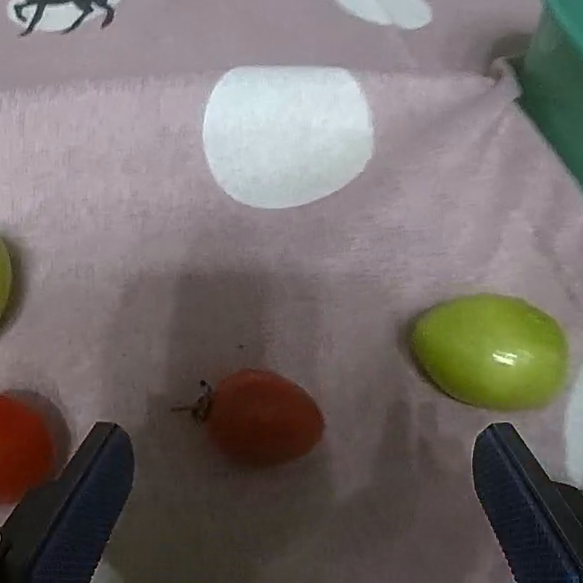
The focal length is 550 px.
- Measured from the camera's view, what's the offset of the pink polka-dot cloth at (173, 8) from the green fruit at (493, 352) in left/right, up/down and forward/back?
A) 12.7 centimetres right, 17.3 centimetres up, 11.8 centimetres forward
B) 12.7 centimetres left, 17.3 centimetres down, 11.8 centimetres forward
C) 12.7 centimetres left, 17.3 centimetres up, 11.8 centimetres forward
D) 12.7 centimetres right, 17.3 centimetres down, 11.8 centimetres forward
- C) 12.7 centimetres left, 17.3 centimetres up, 11.8 centimetres forward
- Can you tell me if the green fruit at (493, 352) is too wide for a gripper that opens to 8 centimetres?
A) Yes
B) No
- B) No
